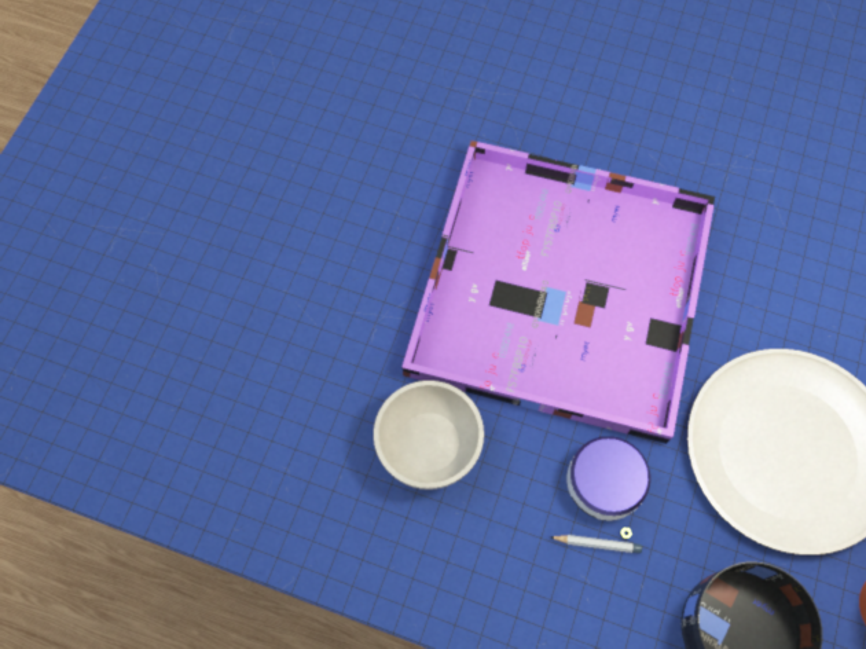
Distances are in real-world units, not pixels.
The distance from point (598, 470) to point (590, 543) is 7.7 centimeters.
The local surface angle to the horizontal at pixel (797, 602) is 89°.
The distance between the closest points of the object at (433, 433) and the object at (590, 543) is 11.0 centimeters.
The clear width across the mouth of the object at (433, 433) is 10.7 centimeters.
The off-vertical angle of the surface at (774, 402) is 90°.
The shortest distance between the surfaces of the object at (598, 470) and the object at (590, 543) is 2.0 centimeters.
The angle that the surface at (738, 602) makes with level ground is 0°.
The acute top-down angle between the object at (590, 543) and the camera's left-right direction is 7°.
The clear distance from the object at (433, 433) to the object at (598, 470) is 9.7 centimeters.
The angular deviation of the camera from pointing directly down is 22°.
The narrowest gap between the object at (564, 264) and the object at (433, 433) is 1.2 centimeters.
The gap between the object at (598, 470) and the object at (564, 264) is 1.6 centimeters.
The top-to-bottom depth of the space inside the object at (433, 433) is 3.7 centimeters.
